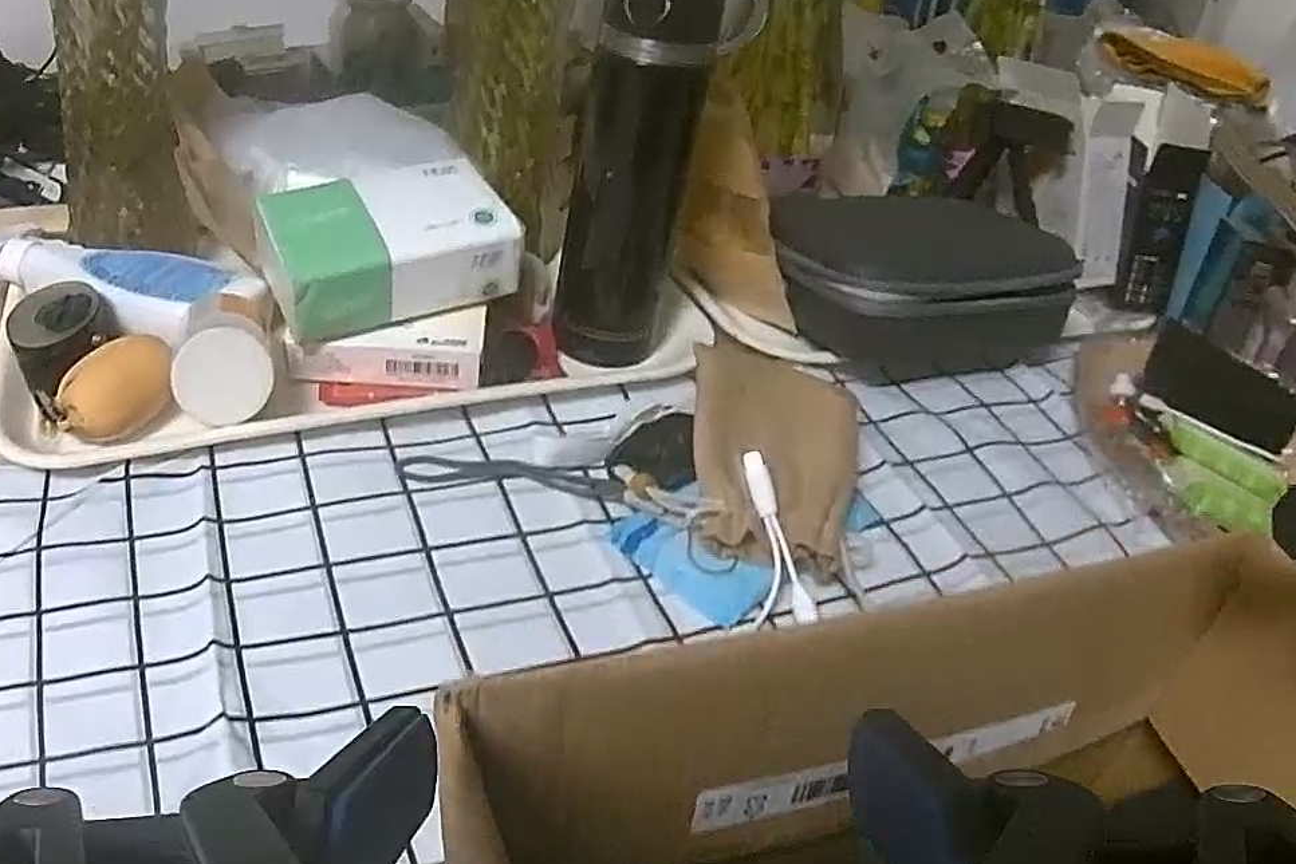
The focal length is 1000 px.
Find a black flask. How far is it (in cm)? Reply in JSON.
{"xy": [664, 10], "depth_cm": 45.8}
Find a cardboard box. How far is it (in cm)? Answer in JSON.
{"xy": [649, 837], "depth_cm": 24.0}
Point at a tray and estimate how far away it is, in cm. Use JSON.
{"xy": [23, 438], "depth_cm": 45.0}
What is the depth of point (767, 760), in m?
0.237
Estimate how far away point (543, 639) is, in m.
0.428
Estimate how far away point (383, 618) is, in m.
0.420
